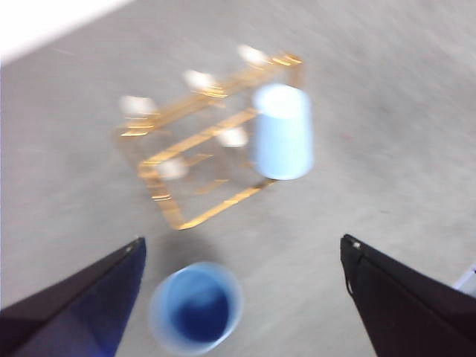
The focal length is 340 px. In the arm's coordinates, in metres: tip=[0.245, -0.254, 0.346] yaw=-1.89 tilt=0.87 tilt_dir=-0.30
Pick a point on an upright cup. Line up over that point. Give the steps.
Upright cup: pixel (197, 306)
Spot straight below the gripper: (250, 332)
Offset right in the image ≈ -0.062 m
Offset up in the image ≈ 0.025 m
Image right, in the arm's axes = (cos(yaw), sin(yaw)) = (cos(-1.89), sin(-1.89)) = (-0.314, -0.949)
Image up, in the arm's axes = (-sin(yaw), cos(yaw)) = (0.949, -0.314)
Move = offset right × image right + offset up × image up = -0.062 × (-0.314, -0.949) + 0.025 × (0.949, -0.314) = (0.043, 0.051) m
Target = tip + move = (0.245, -0.254) + (0.043, 0.051) = (0.288, -0.203) m
Distance to move = √(0.043² + 0.051²) = 0.067 m
Lined up already (within 0.02 m)? 0.067 ≥ 0.02, so no
